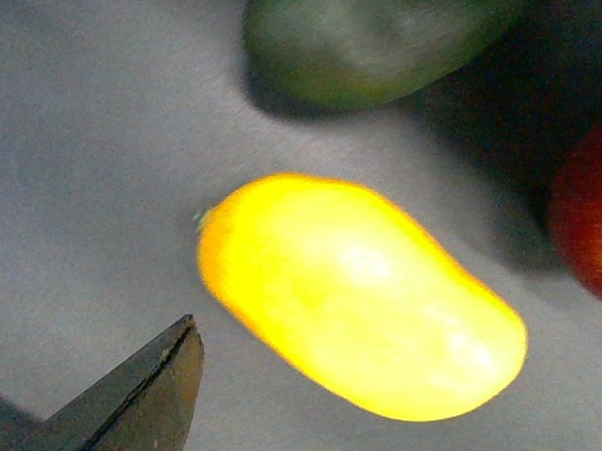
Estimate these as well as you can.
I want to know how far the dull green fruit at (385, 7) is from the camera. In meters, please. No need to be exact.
about 0.15 meters
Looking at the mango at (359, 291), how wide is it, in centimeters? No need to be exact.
about 6 centimeters
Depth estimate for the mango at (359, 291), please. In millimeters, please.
about 160 millimeters
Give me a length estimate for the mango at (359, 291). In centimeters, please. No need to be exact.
about 11 centimeters
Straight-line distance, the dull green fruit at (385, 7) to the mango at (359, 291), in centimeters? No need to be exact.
about 8 centimeters
